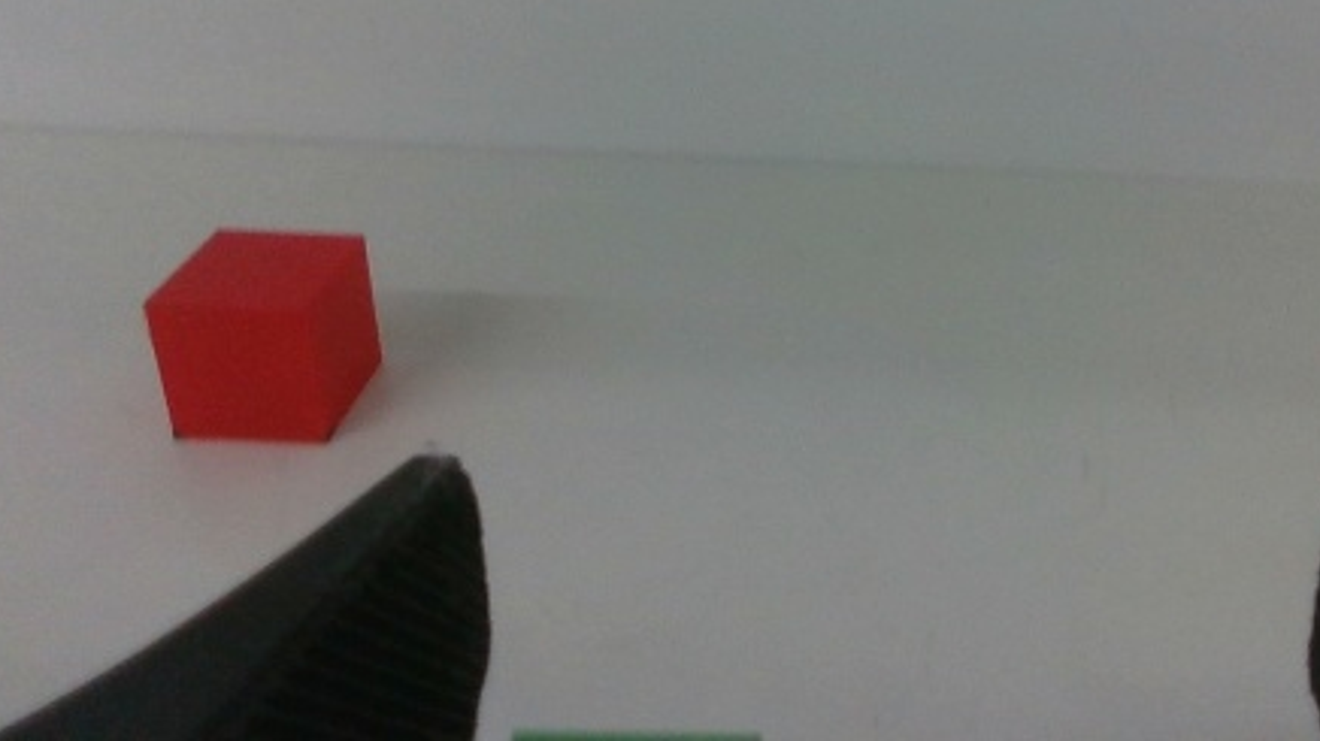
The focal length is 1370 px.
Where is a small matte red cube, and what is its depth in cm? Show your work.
Location: (261, 337)
Edges: (263, 231), (263, 443)
Apparent size = 443 - 231 = 212 px
Real size ≈ 7.0 cm
Depth = focal length * real size / apparent size = 1370 * 7.0 / 212 = 45.2 cm
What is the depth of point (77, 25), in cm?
64.4
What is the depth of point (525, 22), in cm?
62.8
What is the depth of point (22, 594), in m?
0.369
